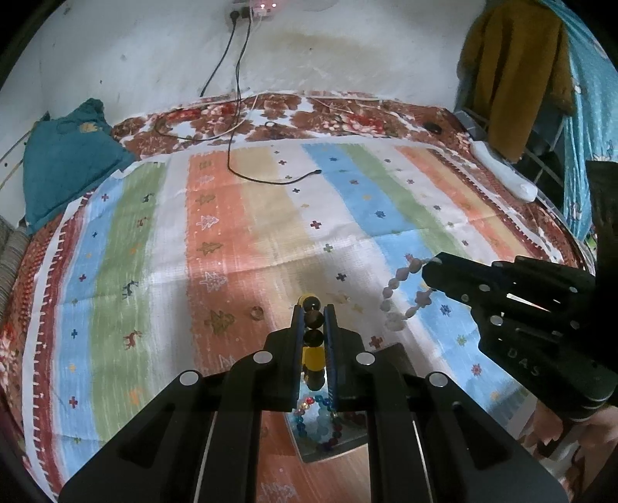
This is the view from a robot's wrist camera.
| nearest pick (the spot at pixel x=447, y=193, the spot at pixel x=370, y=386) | The spot at pixel x=370, y=386 |
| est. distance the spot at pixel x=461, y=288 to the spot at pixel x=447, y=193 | 59.8 centimeters |
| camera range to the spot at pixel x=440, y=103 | 98.9 centimeters |
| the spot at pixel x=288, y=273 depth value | 35.2 centimeters |
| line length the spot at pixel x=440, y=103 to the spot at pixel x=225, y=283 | 138.9 centimeters |
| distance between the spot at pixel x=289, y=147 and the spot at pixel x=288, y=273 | 41.5 centimeters |
